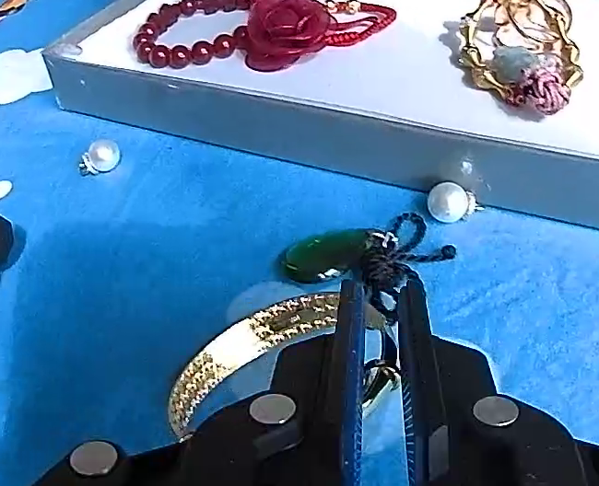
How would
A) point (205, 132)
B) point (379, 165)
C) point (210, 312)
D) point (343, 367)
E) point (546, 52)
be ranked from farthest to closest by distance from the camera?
point (546, 52), point (205, 132), point (379, 165), point (210, 312), point (343, 367)

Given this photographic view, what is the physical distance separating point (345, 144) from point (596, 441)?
12.9 cm

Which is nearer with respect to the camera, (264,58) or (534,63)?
(534,63)

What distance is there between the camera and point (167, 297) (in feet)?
0.600

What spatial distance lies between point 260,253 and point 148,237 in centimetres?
4.3

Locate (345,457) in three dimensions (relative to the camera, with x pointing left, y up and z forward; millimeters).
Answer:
(-6, -30, 75)

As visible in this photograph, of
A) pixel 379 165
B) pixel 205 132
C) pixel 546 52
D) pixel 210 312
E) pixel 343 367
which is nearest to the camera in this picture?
pixel 343 367

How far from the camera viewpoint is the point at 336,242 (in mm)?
185

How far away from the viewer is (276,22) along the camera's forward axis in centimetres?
25.6

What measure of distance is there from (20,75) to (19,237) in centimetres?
14.8

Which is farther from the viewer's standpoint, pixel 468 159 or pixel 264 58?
pixel 264 58

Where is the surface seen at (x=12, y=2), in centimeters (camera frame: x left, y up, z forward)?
(24.9, 19.0, 40.5)

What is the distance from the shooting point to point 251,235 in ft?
0.649

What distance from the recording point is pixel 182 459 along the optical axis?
72mm

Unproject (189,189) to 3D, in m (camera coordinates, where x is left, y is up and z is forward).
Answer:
(0.043, 0.020, 0.217)

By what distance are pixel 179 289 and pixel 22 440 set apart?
0.072m

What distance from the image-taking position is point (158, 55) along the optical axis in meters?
0.275

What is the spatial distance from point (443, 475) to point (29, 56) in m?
0.348

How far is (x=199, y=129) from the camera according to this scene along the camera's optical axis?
0.230m

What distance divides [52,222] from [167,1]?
0.557 feet

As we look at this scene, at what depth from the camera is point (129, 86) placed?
0.753 ft

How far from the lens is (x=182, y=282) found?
7.37 inches

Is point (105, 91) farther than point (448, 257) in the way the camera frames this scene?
Yes
